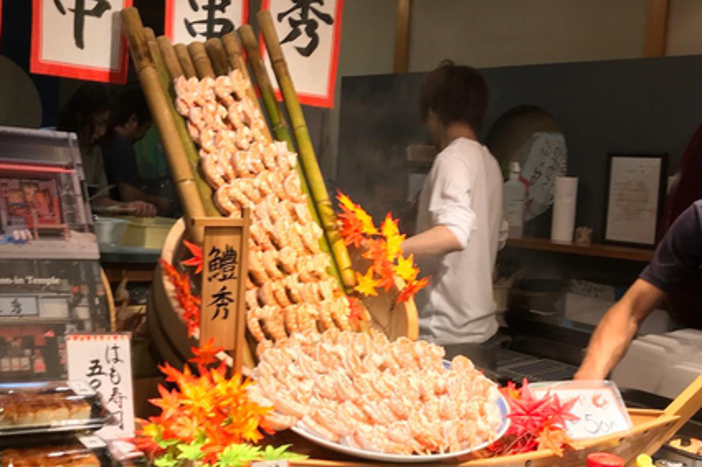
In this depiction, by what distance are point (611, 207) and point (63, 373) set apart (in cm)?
344

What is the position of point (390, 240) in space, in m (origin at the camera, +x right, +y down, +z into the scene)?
(0.10, 0.02, 2.45)

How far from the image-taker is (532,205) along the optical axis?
5.33 meters

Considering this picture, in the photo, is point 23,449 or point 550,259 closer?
point 23,449

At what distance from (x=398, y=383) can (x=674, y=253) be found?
1298 millimetres

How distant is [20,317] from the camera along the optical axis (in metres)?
2.11

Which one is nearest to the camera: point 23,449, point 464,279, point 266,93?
point 23,449

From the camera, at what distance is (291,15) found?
299cm

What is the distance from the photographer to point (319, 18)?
3.03m

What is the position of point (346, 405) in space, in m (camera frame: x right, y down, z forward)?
(-0.01, 0.35, 1.90)

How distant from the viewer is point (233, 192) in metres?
2.35

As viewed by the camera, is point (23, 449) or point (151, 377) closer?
point (23, 449)

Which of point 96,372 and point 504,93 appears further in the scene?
point 504,93

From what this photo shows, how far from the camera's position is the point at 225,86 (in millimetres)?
2515

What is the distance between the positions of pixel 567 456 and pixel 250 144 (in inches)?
44.3

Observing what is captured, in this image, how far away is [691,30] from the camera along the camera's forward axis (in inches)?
187

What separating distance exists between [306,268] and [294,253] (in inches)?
1.9

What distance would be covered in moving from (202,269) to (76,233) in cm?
59

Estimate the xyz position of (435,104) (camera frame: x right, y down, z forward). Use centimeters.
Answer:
(33, -50, 374)

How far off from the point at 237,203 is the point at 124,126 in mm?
2965

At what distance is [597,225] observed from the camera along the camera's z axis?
196 inches

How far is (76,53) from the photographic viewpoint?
2531 millimetres

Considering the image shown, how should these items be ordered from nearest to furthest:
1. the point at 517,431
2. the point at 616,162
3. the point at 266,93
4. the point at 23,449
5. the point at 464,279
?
1. the point at 23,449
2. the point at 517,431
3. the point at 266,93
4. the point at 464,279
5. the point at 616,162
